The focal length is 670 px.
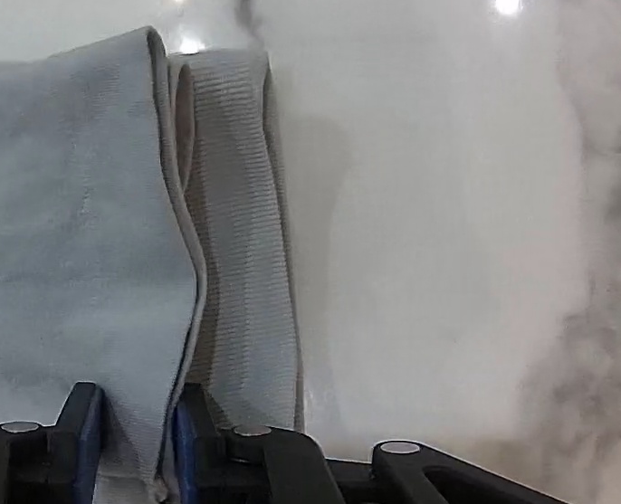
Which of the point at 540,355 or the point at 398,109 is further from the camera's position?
the point at 398,109

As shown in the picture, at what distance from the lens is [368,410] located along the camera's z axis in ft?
0.60

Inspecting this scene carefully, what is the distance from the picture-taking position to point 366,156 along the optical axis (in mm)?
204

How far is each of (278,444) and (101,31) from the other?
0.17 m

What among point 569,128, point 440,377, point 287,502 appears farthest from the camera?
point 569,128

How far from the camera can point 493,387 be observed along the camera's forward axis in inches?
7.22

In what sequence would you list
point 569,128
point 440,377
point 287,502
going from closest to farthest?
point 287,502 < point 440,377 < point 569,128

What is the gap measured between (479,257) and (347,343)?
4.6 cm

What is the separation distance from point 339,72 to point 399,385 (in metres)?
0.10

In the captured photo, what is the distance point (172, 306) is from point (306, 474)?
65 millimetres

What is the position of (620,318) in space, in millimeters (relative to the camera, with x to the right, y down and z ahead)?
(95, 19, 189)

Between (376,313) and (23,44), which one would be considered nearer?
(376,313)

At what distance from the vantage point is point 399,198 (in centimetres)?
20.0

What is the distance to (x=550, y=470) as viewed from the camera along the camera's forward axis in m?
0.18

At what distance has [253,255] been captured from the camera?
16.1cm

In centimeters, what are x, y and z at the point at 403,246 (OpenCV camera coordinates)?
(2.7, -0.2, 19.6)

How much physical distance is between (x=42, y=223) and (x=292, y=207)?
0.08 meters

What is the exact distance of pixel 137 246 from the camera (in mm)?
145

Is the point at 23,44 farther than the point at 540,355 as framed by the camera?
Yes

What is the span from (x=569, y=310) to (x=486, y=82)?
0.249 ft

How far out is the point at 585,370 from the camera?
0.604 feet

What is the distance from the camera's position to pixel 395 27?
218mm

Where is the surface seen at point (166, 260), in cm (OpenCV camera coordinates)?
(-3.1, 0.2, 14.4)
